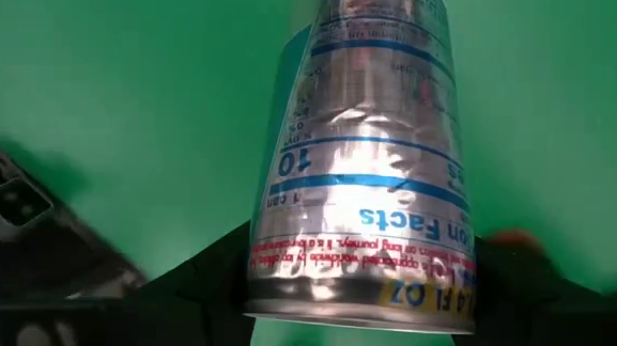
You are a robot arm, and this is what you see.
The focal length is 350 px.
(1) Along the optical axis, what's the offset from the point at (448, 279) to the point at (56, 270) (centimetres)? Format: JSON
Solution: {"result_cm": 28.6}
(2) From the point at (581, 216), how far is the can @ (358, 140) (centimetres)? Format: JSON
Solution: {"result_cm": 32.5}
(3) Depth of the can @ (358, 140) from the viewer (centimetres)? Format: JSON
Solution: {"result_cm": 7.0}
